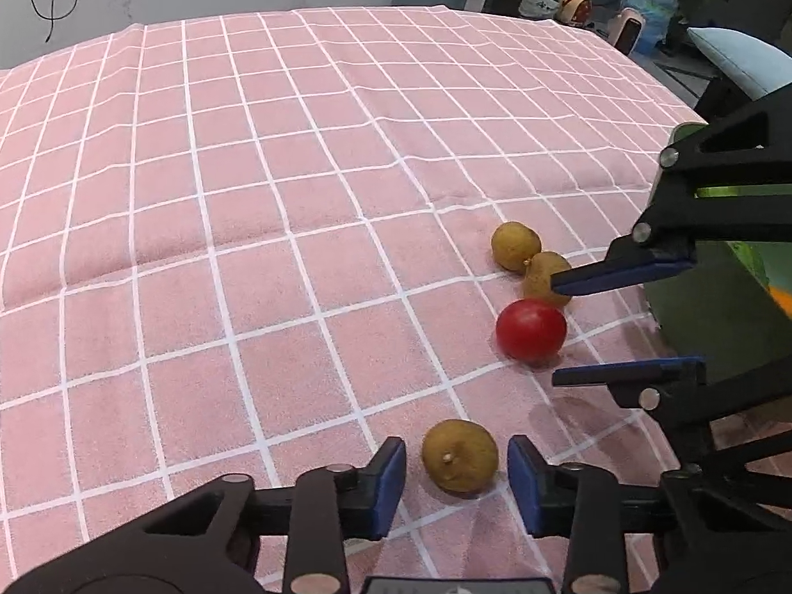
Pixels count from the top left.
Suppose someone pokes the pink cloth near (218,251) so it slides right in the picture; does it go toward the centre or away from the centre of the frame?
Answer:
toward the centre
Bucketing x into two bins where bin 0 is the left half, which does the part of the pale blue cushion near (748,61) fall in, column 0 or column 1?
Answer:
column 1
